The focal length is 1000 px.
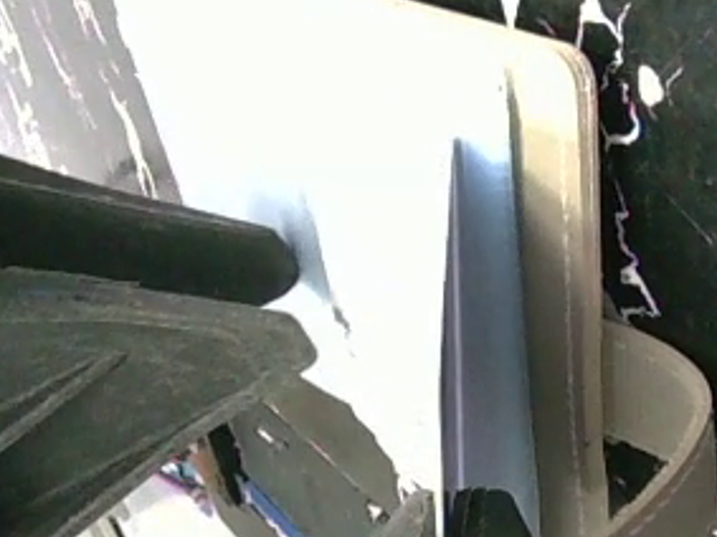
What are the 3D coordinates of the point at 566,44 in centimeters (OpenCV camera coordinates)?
(2.6, -2.8, 12.6)

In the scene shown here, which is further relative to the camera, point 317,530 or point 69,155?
point 69,155

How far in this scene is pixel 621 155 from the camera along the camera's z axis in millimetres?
130

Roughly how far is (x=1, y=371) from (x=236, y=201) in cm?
6.8

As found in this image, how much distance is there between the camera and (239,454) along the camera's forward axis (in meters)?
0.400

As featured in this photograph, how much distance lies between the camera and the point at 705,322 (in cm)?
12.8

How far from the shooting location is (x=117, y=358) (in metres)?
0.186

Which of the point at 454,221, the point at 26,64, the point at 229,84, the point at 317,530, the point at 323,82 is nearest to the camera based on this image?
the point at 454,221

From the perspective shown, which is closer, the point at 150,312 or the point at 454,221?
the point at 454,221

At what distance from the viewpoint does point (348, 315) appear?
20.7 centimetres

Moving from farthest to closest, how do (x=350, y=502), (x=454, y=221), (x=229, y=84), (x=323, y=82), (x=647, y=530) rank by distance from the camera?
1. (x=350, y=502)
2. (x=229, y=84)
3. (x=323, y=82)
4. (x=454, y=221)
5. (x=647, y=530)

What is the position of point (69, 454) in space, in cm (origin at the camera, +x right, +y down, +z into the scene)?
(-5.3, 3.5, 19.3)

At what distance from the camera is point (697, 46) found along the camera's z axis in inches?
4.40

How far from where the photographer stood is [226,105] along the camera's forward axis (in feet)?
0.700

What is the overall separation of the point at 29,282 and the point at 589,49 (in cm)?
10.1

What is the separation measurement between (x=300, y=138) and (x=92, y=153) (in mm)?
198

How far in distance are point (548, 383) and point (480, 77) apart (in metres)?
0.046

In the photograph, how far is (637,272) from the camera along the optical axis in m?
0.137

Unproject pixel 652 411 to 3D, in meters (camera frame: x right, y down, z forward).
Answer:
(0.043, 0.021, 0.141)

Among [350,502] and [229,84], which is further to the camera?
[350,502]

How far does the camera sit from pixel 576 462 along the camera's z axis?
150 millimetres

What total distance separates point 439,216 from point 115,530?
85.5 centimetres

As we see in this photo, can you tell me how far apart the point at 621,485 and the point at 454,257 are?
49mm
